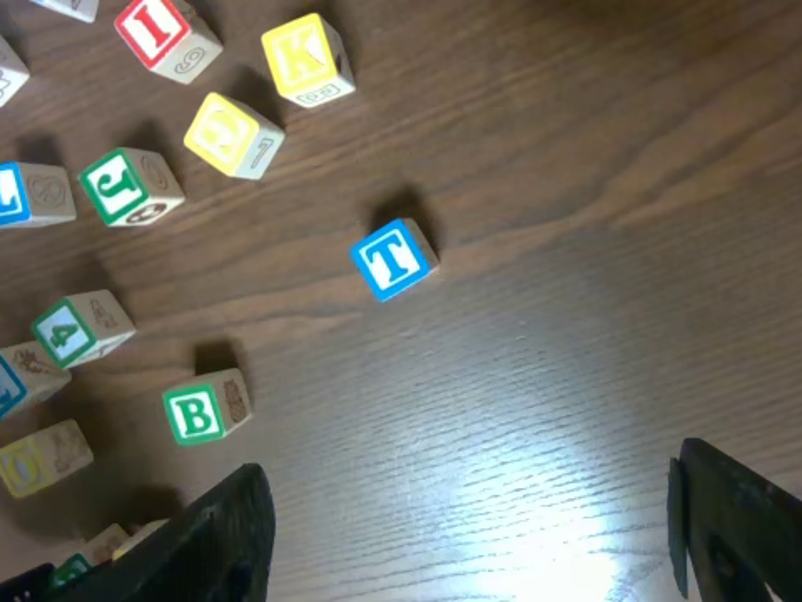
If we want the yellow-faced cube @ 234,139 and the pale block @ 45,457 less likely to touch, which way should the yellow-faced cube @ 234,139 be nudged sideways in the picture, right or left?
right
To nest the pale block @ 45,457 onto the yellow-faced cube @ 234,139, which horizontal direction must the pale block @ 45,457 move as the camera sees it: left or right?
right
